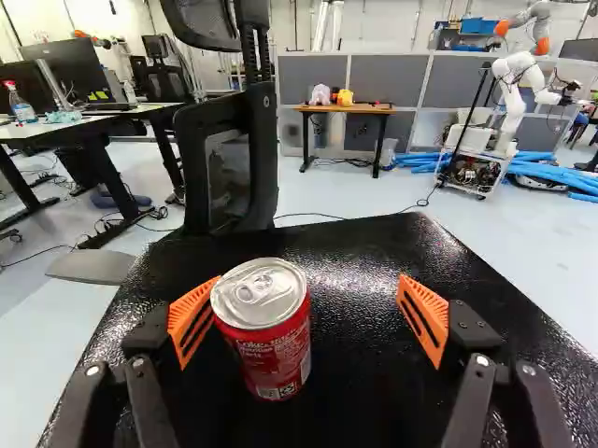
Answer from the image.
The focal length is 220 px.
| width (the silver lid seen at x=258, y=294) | 55 mm |
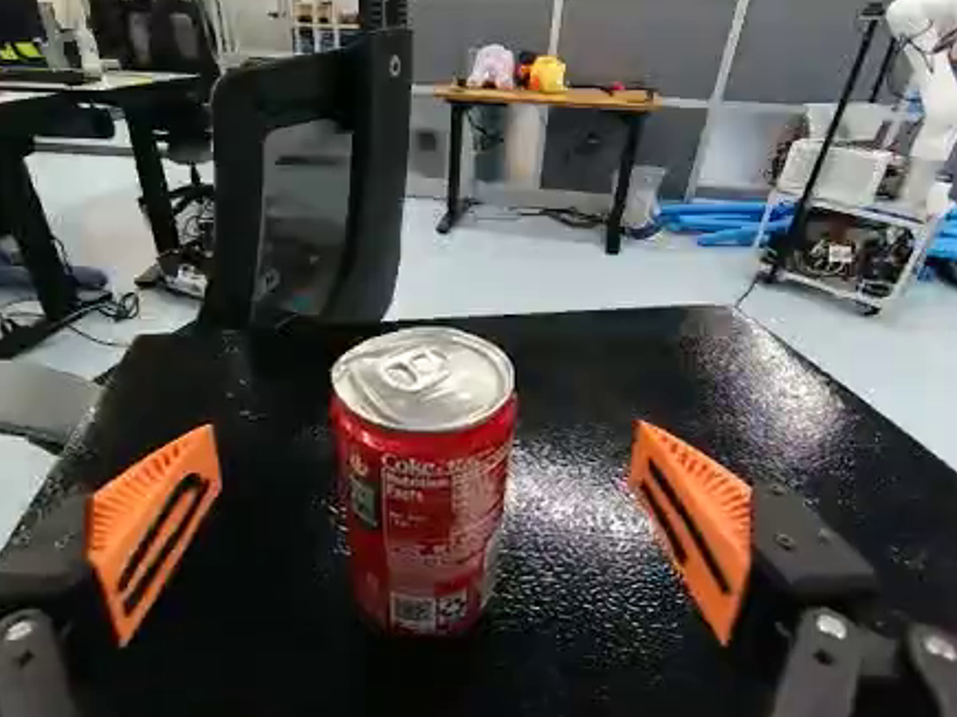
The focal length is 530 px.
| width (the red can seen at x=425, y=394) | 51 mm |
